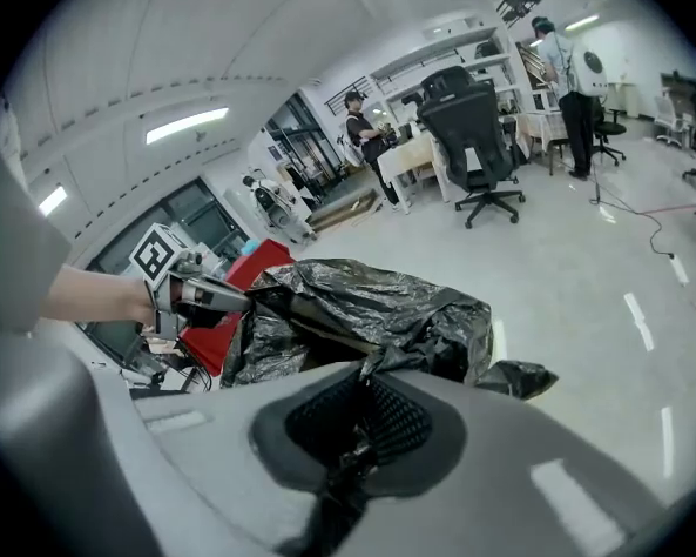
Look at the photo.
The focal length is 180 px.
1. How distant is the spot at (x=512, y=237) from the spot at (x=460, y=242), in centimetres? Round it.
around 39 cm
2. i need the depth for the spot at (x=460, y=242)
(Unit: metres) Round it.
around 1.22 m
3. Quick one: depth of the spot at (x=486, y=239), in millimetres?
around 1087 mm
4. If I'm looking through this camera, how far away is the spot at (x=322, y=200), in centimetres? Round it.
around 507 cm
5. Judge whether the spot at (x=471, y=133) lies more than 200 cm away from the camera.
no
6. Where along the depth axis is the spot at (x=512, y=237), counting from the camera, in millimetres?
around 945 mm
